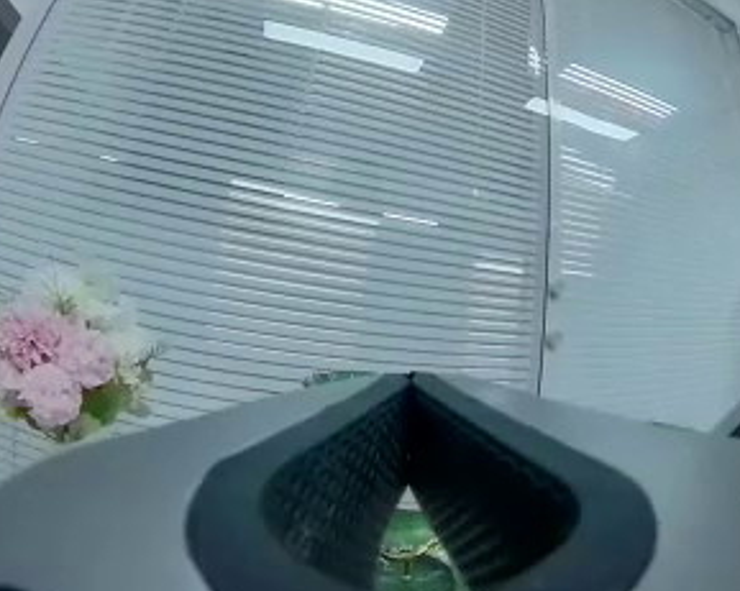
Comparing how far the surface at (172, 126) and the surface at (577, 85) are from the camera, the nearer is the surface at (172, 126).
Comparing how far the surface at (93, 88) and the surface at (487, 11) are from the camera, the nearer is the surface at (93, 88).
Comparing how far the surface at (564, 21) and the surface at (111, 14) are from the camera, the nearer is the surface at (111, 14).
